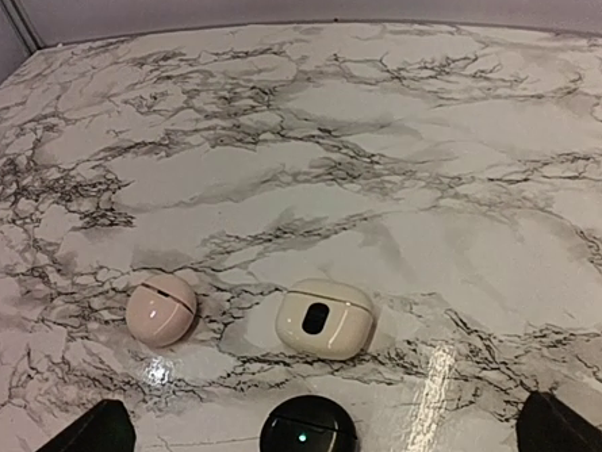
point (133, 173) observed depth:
416 millimetres
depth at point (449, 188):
314 millimetres
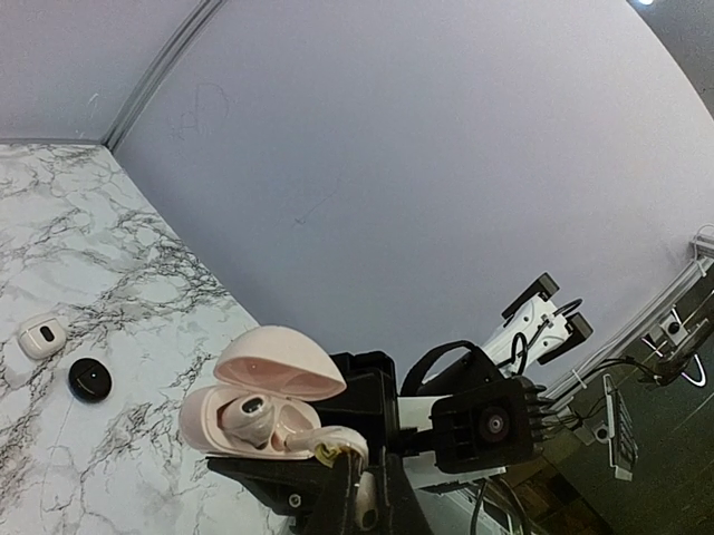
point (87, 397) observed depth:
300 millimetres
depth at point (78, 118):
542 millimetres
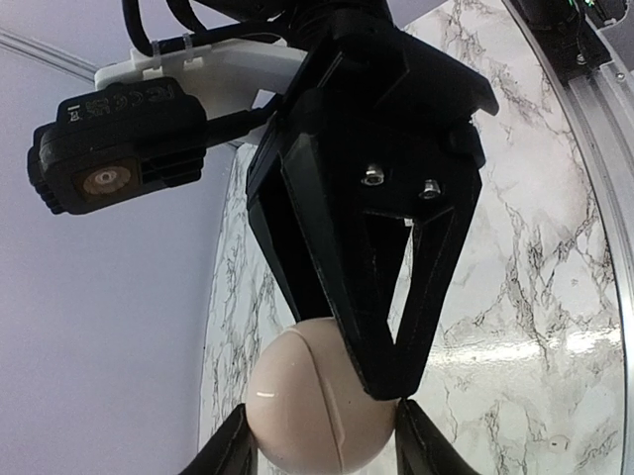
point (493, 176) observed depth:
305 millimetres
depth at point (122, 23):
505 millimetres
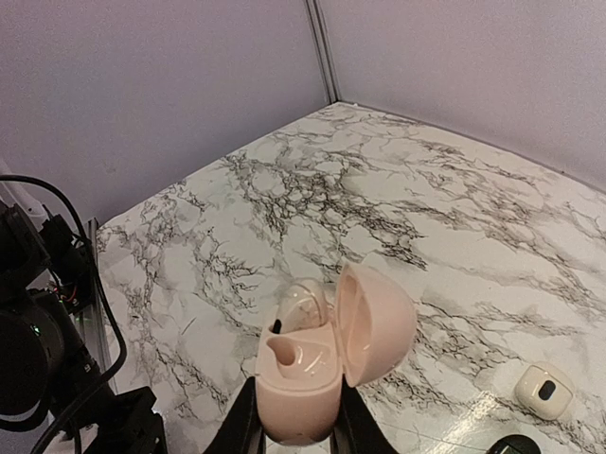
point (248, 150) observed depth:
736 millimetres
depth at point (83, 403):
169 millimetres
